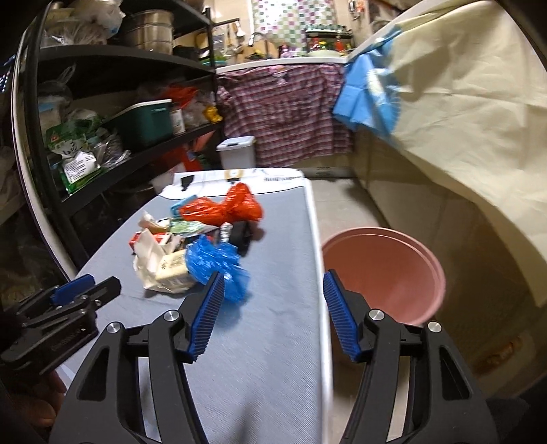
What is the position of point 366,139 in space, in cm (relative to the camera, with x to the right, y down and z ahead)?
(46.0, -41.6, 90.4)

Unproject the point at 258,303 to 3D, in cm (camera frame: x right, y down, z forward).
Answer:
(-1.8, 9.9, 24.8)

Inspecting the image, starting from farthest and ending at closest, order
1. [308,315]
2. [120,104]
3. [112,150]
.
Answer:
[120,104]
[112,150]
[308,315]

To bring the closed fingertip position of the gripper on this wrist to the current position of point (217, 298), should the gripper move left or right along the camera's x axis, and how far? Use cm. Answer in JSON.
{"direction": "left", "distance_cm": 3.0}

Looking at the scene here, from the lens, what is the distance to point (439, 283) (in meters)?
0.266

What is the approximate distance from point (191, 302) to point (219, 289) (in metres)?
0.024

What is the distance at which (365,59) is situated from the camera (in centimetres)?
61.8

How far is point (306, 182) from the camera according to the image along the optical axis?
56.2 centimetres

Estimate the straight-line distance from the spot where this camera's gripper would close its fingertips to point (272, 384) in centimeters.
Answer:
12.0

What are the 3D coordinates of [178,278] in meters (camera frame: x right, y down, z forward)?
(-0.131, 0.076, 0.265)

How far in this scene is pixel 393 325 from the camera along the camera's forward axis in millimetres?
65

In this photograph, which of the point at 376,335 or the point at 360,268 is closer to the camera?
the point at 376,335

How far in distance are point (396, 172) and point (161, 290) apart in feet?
2.440

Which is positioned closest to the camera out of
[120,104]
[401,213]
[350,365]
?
[350,365]

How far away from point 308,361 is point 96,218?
692 mm

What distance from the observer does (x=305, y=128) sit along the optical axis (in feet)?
3.885

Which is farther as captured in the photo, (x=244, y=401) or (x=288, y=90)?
(x=288, y=90)

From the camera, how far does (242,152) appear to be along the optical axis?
1.098 metres

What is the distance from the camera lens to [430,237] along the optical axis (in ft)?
1.410

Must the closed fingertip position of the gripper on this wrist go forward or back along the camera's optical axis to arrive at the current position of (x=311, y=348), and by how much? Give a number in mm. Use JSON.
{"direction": "forward", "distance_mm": 57}

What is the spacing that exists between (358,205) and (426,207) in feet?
2.034

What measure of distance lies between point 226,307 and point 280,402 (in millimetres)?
139

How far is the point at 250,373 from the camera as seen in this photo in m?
0.172

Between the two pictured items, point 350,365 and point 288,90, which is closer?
point 350,365

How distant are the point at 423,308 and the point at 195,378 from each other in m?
0.370

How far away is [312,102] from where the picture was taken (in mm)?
1092

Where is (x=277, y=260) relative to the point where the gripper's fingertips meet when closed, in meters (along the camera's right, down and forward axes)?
(0.005, 0.018, 0.179)
